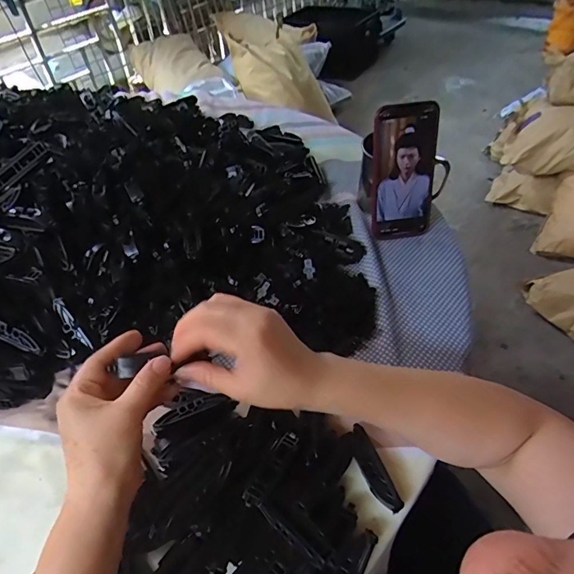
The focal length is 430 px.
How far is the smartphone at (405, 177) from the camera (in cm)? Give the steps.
Opposite edges: (407, 102), (404, 235)
Physical span across the view ≈ 16.6 cm
Span in the image = √((407 - 404)² + (235 - 102)²) = 133 px
Distance from the camera = focal length · physical span / span in the image = 430 · 16.6 / 133 = 53.7 cm
